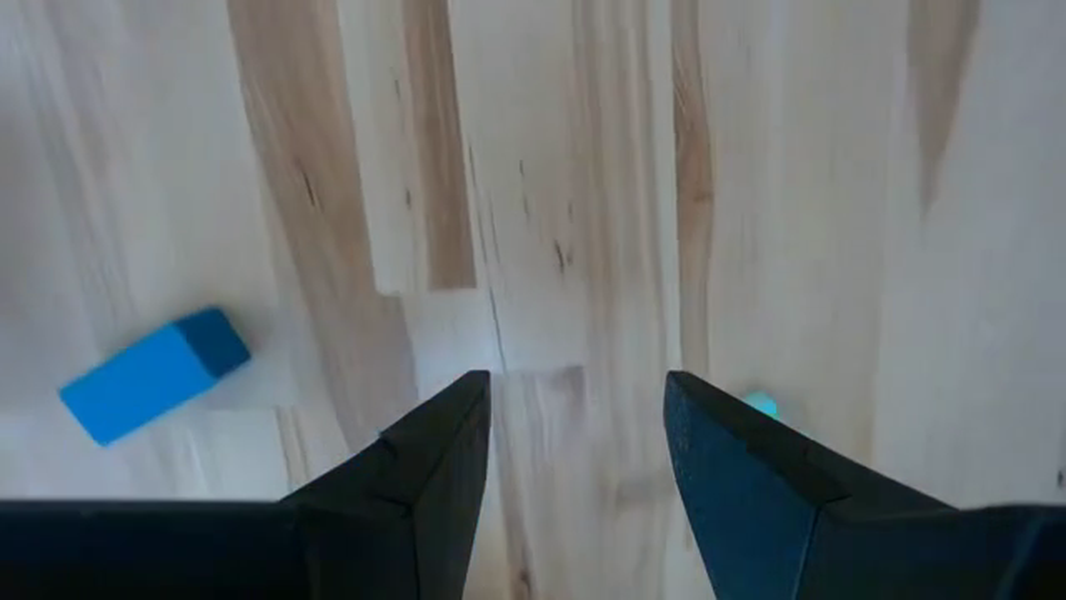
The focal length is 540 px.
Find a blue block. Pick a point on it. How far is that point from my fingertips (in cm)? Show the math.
Where the fingertips would meet: at (587, 400), depth ~ 11.0 cm
Blue block: at (154, 375), depth ~ 20.9 cm
Ahead = object depth - fingertip depth = 20.9 - 11.0 = 9.9 cm
Right of the fingertips ~ -16.0 cm
Down from the fingertips ~ 0.8 cm
Distance = sqrt(ahead**2 + right**2 + down**2) = sqrt(9.9**2 + (-16.0)**2 + 0.8**2) = 18.8 cm
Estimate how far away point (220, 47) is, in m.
0.21
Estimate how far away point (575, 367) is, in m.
0.24
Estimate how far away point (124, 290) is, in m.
0.23
